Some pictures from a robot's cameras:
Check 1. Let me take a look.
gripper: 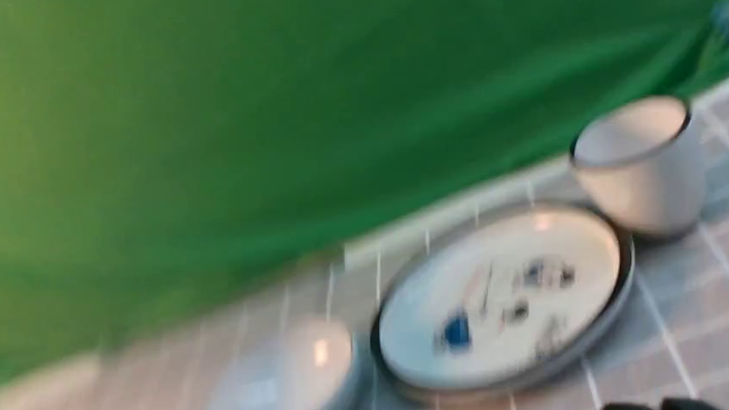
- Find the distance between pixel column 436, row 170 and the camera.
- Approx. 27.9 inches.
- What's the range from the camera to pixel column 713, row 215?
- Approx. 20.2 inches.
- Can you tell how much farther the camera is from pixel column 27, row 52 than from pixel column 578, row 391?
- Approx. 9.5 inches.
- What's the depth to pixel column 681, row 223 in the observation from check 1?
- Approx. 19.8 inches.
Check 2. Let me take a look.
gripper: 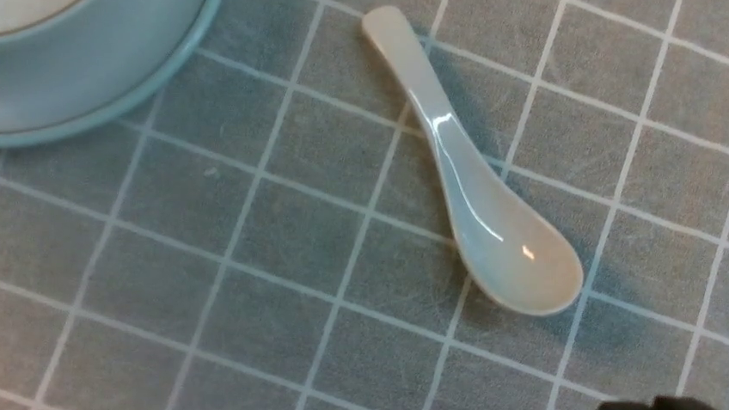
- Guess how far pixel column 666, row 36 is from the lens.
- Approx. 13.8 inches.
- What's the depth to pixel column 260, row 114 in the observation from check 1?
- Approx. 27.4 inches.
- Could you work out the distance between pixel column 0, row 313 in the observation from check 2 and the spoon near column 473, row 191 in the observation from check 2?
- Approx. 7.6 inches.
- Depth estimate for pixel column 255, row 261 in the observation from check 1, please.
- Approx. 30.1 inches.
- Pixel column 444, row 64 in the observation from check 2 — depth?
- Approx. 13.3 inches.
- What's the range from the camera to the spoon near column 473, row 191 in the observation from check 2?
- Approx. 12.5 inches.
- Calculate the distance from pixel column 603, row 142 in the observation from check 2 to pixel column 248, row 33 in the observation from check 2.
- Approx. 6.2 inches.
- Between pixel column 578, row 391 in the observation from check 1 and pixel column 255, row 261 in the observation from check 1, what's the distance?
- Approx. 15.6 inches.
